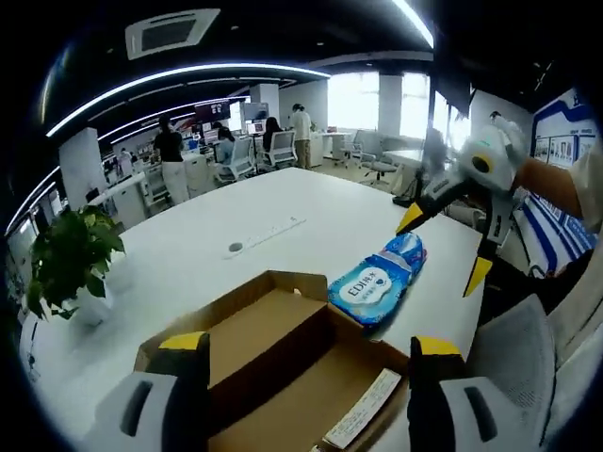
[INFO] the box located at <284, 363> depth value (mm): 238
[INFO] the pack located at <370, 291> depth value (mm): 338
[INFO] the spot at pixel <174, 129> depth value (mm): 1758
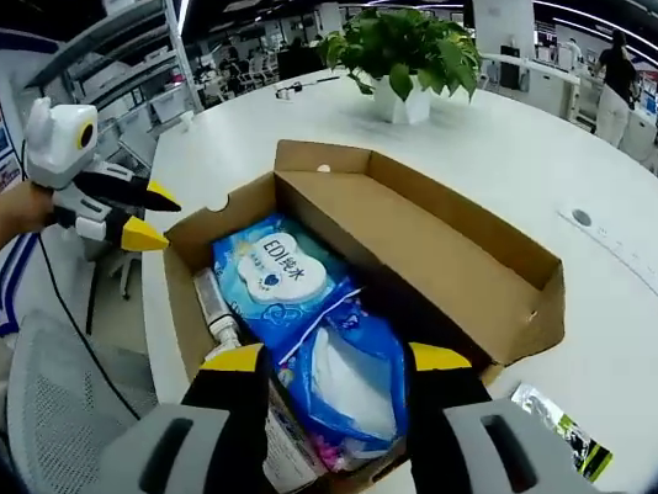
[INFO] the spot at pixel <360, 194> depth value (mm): 293
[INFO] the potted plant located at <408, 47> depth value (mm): 384
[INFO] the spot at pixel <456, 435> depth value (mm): 42
